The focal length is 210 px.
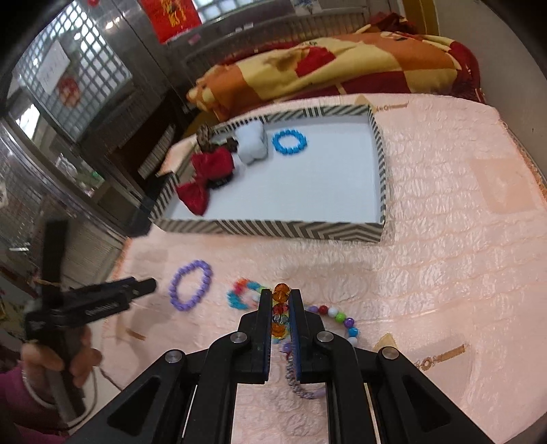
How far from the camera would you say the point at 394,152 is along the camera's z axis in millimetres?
241

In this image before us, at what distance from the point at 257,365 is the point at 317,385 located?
12.9cm

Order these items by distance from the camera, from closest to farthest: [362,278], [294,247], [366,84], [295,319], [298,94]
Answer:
[295,319] → [362,278] → [294,247] → [366,84] → [298,94]

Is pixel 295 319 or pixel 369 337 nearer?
pixel 295 319

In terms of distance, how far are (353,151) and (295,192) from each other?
10.7 cm

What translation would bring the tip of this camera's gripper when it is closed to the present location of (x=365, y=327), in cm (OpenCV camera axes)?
(7.9, 3.9, 3.6)

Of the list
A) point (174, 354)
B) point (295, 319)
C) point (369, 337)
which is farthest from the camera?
point (369, 337)

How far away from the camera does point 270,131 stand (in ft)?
1.142

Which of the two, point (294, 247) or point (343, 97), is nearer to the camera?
point (294, 247)

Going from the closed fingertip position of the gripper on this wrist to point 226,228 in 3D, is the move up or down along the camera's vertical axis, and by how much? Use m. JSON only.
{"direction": "up", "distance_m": 0.053}

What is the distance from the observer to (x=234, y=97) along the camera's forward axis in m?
0.347

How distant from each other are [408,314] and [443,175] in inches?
7.38

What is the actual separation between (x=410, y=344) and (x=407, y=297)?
0.145 feet

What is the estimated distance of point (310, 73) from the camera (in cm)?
30.0

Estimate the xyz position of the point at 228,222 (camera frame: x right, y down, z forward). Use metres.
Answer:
(-0.052, -0.021, 0.227)

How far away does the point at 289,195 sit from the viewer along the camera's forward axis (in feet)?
0.860

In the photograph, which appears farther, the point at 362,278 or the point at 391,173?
the point at 391,173

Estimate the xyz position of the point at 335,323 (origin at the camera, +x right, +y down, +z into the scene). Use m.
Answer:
(0.054, 0.074, 0.174)

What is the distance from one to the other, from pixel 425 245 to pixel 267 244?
6.88 inches

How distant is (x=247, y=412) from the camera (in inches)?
6.13

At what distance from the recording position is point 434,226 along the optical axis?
18.0 centimetres

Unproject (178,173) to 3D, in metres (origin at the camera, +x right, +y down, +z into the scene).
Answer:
(-0.175, -0.124, 0.339)

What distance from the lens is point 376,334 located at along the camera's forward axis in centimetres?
15.8

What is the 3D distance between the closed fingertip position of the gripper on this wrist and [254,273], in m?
0.101

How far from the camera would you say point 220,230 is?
0.845 ft

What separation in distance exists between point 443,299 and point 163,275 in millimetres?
347

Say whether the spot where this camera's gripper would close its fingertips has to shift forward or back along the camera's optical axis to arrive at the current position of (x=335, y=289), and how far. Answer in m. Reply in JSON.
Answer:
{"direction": "forward", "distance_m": 0.061}
